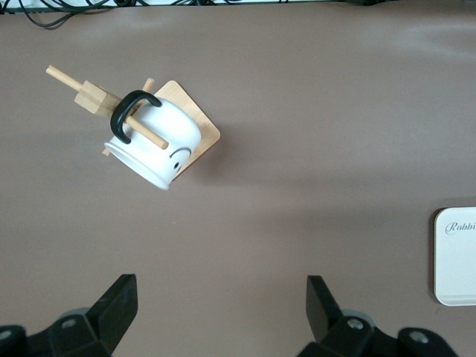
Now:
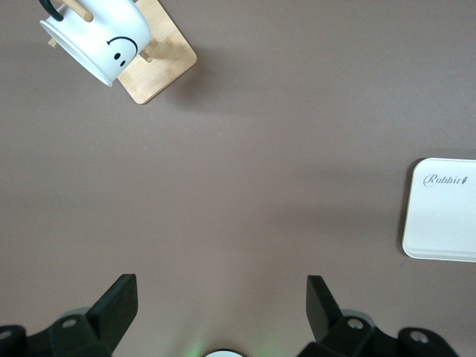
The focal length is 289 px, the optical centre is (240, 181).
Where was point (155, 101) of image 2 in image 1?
[181, 177]
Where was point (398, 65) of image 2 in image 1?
[406, 126]
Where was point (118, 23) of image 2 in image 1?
[178, 137]
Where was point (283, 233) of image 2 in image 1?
hidden
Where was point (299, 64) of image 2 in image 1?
[316, 132]
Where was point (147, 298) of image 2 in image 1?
out of view
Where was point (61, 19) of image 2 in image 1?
[129, 142]
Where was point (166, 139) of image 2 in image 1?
[194, 213]
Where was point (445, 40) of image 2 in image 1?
[444, 102]
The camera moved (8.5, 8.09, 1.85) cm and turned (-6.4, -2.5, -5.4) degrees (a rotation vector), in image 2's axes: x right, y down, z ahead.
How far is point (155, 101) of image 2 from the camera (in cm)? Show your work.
In image 1: (181, 177)
Lens distortion: small
With the camera's turn undone = (181, 177) rotated by (6.4, 2.5, 5.4) degrees = (196, 140)
Shift in x = 196 - 155 = 41 px
Pixels from centre = 196 - 240 = -44 px
Depth = (focal length * move right - pixels from centre * move ahead) / shift = (289 * 8.5 - (-44) * 1.85) / 41 = (2456.5 - (-81.4)) / 41 = 2537.9 / 41 = 61.9 cm
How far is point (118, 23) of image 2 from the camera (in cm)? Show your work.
In image 1: (178, 137)
Lens distortion: small
With the camera's turn undone = (178, 137) rotated by (6.4, 2.5, 5.4) degrees = (196, 99)
Shift in x = 196 - 118 = 78 px
Pixels from centre = 196 - 240 = -44 px
Depth = (focal length * move right - pixels from centre * move ahead) / shift = (289 * 8.5 - (-44) * 1.85) / 78 = (2456.5 - (-81.4)) / 78 = 2537.9 / 78 = 32.5 cm
